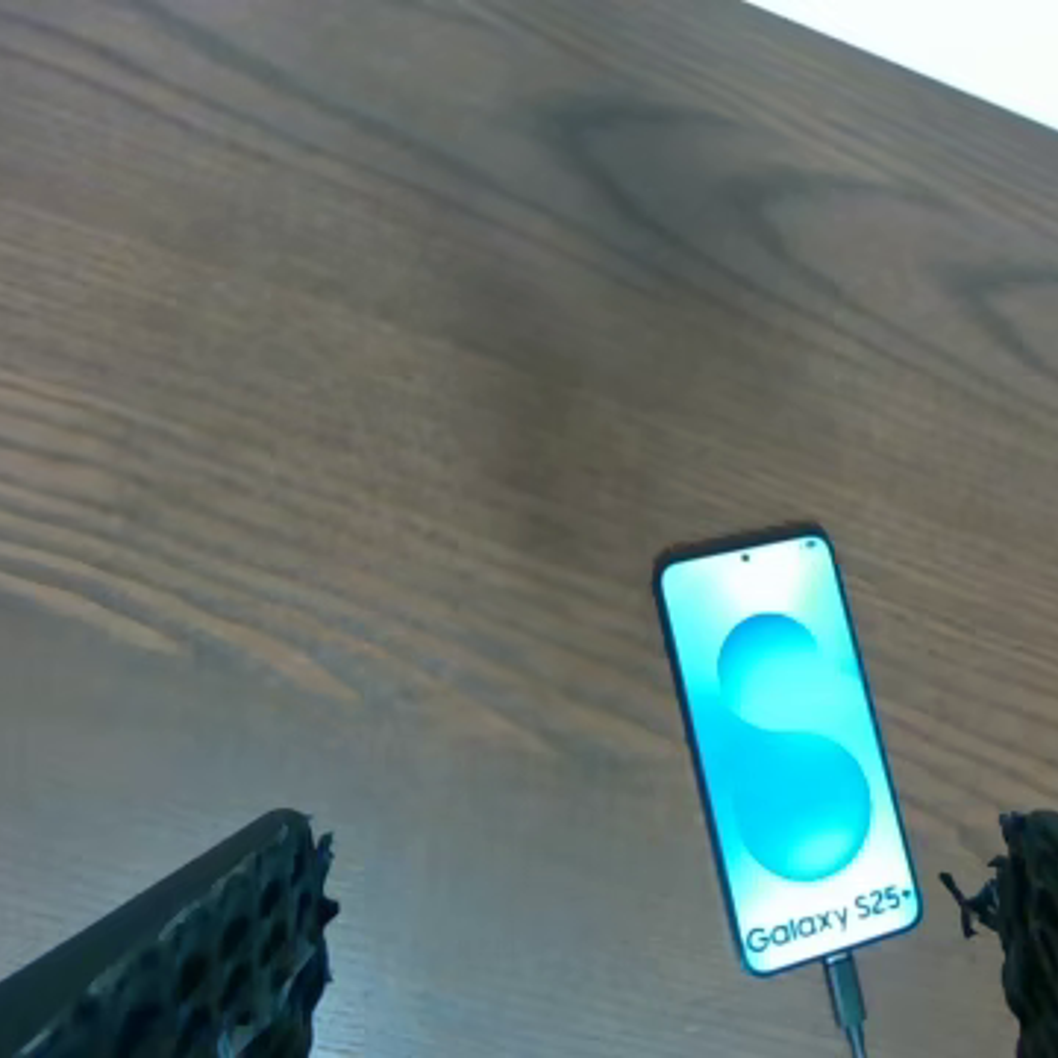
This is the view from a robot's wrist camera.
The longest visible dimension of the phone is 0.160m.
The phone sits 0.373m from the camera.
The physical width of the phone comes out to 0.075m.
